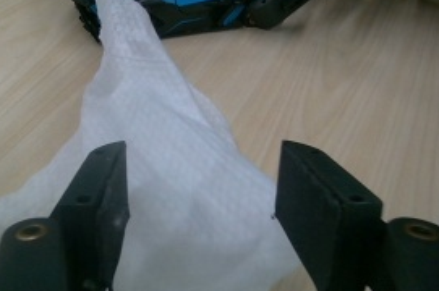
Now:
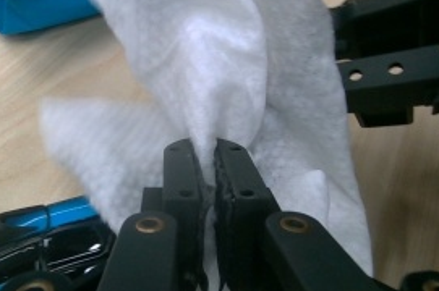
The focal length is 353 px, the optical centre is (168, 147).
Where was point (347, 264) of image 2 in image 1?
on the gripper
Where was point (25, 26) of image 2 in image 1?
out of view
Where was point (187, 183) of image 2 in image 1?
on the gripper
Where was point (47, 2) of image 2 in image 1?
out of view
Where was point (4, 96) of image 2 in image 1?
out of view
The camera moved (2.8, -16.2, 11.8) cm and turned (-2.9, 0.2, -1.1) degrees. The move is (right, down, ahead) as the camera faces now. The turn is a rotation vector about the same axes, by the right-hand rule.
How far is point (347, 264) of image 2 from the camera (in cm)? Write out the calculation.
In image 1: it moves with the camera, so can't triangulate
Depth by eye ~ 5.8 cm
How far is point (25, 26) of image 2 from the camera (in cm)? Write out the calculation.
In image 1: out of view, so can't triangulate
Depth by eye ~ 17.0 cm
